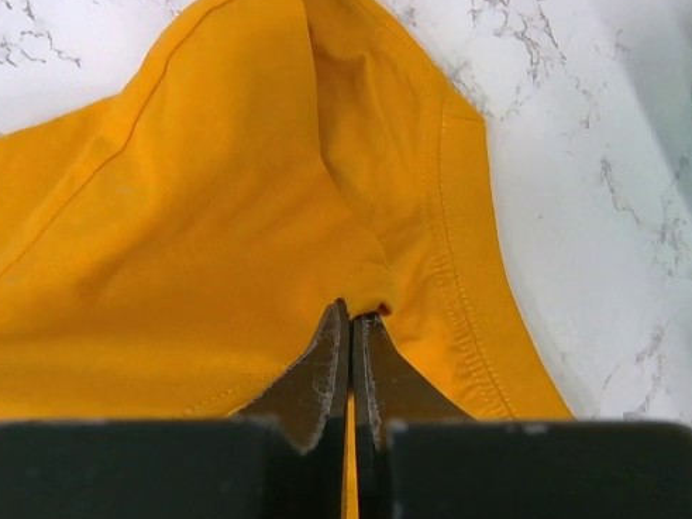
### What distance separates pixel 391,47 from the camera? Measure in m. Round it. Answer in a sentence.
Pixel 391,47 is at a depth of 0.21 m.

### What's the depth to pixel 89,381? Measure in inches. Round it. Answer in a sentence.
Pixel 89,381 has a depth from the camera of 8 in.

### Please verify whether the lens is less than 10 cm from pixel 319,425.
Yep

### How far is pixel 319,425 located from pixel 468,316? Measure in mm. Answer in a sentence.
The distance separating pixel 319,425 and pixel 468,316 is roughly 141 mm.

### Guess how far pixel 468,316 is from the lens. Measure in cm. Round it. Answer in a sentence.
Pixel 468,316 lies at roughly 21 cm from the camera.

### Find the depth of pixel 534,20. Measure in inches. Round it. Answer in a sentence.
From the lens, pixel 534,20 is about 9 in away.

